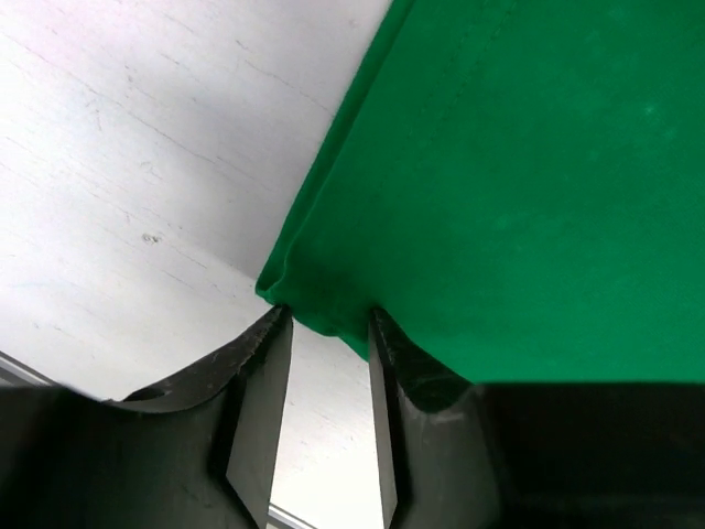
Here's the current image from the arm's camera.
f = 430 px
- farther of pixel (148, 196) and the green t-shirt near (496, 165): pixel (148, 196)
- nearer of pixel (201, 138) and pixel (20, 204): pixel (201, 138)
- straight-line distance pixel (109, 342) to the green t-shirt near (496, 165): 18.6 centimeters
- pixel (284, 459) range from camera: 21.8 centimeters
- which farther pixel (325, 234) or pixel (109, 342): pixel (109, 342)
